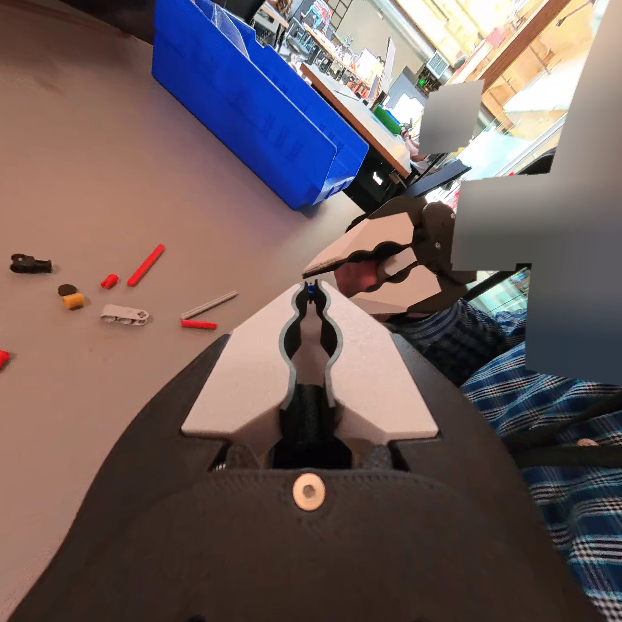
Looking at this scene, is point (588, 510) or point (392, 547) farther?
point (588, 510)

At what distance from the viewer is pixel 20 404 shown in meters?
0.118

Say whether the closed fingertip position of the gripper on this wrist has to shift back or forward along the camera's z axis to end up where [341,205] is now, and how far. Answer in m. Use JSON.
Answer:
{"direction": "forward", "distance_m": 0.374}

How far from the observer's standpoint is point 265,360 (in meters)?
0.084

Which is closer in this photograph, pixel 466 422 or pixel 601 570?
pixel 466 422

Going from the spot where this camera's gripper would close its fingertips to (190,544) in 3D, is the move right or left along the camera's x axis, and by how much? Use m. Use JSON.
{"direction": "left", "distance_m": 0.020}

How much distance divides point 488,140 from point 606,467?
6634mm

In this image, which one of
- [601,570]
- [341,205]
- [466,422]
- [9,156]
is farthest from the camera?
[341,205]

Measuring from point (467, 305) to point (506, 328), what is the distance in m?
0.065

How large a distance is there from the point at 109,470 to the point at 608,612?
0.678 feet

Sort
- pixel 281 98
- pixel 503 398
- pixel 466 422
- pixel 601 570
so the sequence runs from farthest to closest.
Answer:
pixel 281 98 → pixel 503 398 → pixel 601 570 → pixel 466 422

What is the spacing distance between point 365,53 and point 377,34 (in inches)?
18.33

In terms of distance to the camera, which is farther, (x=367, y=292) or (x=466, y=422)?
(x=367, y=292)

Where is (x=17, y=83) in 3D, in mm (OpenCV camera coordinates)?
(-243, -189, 216)

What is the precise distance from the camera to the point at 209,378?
78mm

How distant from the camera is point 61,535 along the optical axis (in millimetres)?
105

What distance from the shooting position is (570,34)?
12.393 feet

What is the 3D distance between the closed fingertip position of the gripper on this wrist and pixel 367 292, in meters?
0.039

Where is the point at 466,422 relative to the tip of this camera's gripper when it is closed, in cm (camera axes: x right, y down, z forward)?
(3.9, 4.3, -8.6)

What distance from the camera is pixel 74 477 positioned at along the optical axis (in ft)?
0.378

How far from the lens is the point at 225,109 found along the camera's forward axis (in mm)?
343

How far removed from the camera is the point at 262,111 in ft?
1.063

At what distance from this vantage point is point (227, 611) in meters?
0.037

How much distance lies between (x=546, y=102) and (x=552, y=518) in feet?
20.707

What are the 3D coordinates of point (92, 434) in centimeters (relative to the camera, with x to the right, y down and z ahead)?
(-10.5, 6.0, 12.6)

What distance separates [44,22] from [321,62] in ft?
20.756

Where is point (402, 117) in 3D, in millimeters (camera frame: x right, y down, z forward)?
(1667, -3526, 4754)
